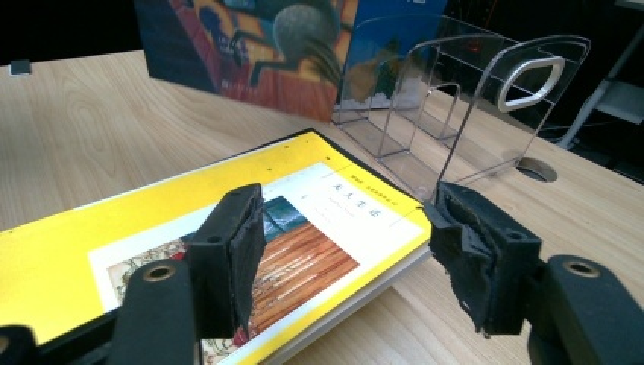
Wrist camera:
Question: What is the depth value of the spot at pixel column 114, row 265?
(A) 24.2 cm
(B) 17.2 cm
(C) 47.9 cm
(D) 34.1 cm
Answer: (B) 17.2 cm

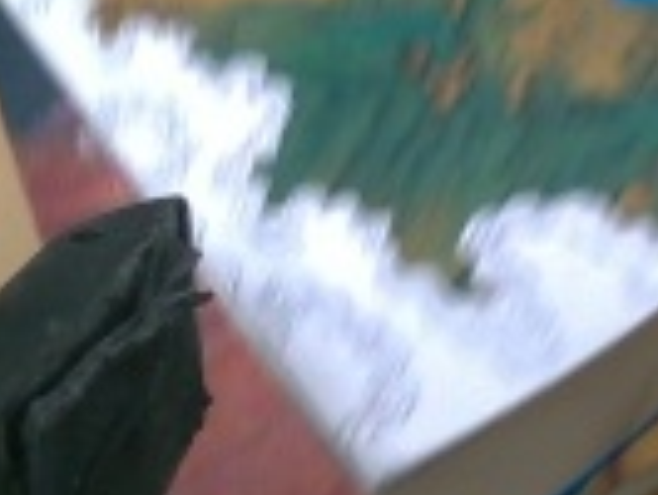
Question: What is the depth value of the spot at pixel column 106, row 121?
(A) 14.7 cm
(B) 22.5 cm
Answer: (A) 14.7 cm

